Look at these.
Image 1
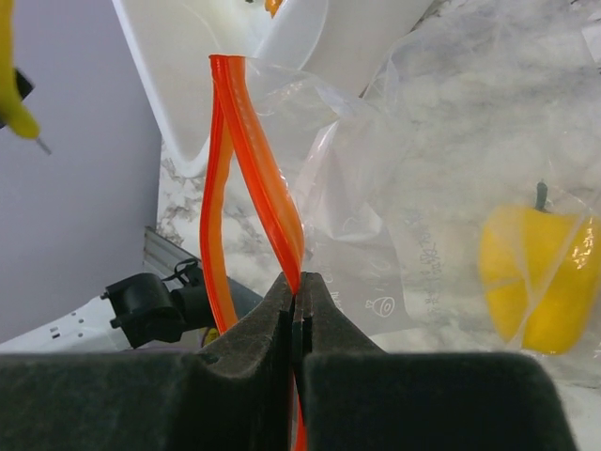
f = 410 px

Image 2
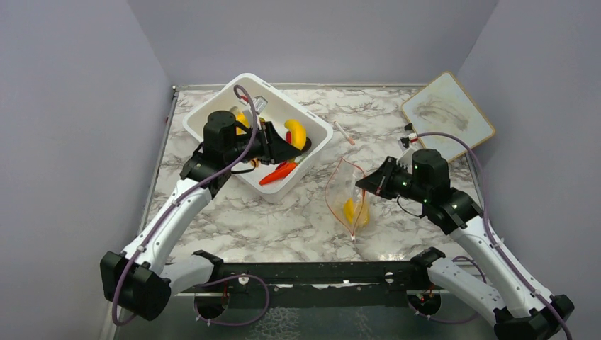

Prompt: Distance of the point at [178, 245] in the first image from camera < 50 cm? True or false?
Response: false

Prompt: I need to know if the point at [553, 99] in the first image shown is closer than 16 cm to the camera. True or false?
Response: false

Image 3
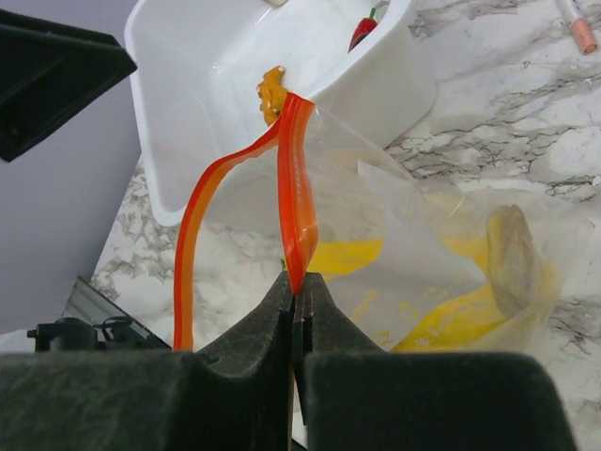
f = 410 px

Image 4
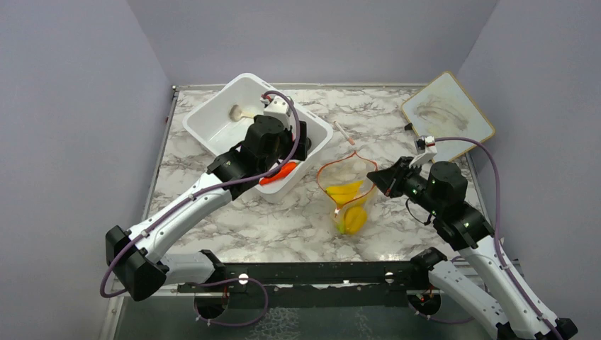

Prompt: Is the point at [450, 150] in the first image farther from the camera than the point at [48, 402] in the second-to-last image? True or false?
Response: true

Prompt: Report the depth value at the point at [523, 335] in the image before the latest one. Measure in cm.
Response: ~30.2 cm

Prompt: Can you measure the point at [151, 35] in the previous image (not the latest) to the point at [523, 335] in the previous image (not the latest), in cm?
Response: ~62.9 cm

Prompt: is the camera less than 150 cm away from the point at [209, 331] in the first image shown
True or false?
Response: true

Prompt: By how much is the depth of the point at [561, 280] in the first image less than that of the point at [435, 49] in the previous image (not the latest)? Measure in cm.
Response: 20.4 cm

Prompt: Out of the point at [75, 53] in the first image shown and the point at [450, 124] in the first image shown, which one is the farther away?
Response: the point at [75, 53] in the first image shown

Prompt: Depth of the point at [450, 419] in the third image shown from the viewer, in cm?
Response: ~3.0 cm

